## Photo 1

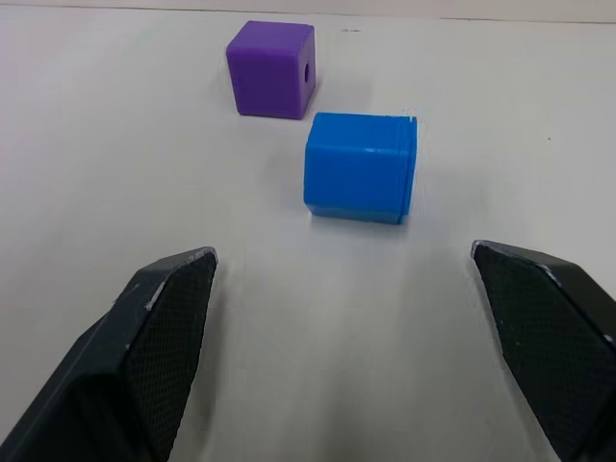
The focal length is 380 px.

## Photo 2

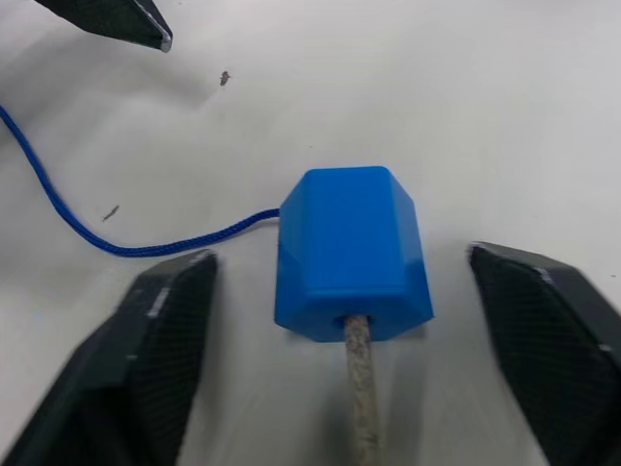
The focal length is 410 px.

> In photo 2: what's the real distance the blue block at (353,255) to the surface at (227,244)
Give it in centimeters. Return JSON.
{"result_cm": 4.3}
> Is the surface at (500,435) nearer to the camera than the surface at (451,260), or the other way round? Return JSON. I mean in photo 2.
{"result": "surface at (500,435)"}
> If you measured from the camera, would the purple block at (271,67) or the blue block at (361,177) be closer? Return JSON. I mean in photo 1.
{"result": "blue block"}
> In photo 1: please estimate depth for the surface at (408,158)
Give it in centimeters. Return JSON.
{"result_cm": 10.0}
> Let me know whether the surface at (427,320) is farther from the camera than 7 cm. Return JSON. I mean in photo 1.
{"result": true}
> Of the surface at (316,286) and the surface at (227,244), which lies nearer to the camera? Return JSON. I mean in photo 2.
{"result": "surface at (316,286)"}
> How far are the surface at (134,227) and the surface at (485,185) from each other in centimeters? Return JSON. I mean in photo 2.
{"result_cm": 10.0}
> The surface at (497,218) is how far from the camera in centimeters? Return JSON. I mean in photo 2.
{"result_cm": 11.0}
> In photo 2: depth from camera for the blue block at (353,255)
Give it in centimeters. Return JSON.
{"result_cm": 8.3}
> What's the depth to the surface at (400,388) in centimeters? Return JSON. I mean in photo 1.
{"result_cm": 8.9}
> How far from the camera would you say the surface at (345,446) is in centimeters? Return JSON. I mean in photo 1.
{"result_cm": 8.2}
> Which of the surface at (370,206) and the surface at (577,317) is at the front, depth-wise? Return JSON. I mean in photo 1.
{"result": "surface at (577,317)"}
